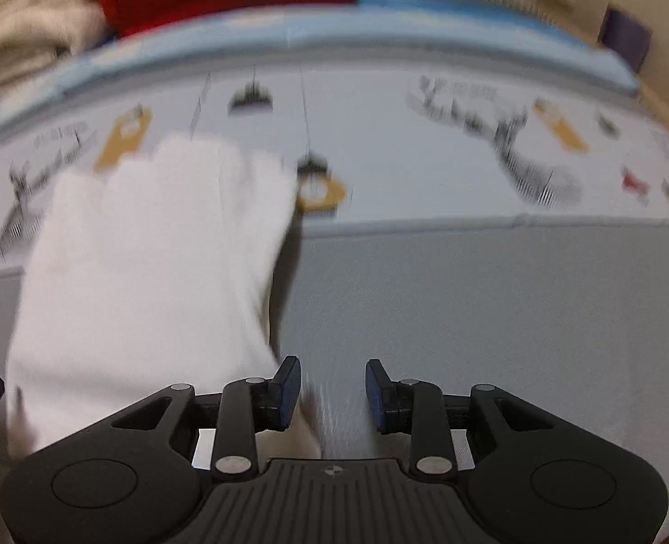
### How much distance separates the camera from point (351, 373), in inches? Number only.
8.7

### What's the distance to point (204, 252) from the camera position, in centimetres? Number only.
20.7

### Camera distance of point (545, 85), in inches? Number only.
19.2

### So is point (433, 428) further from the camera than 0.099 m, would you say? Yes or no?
No.

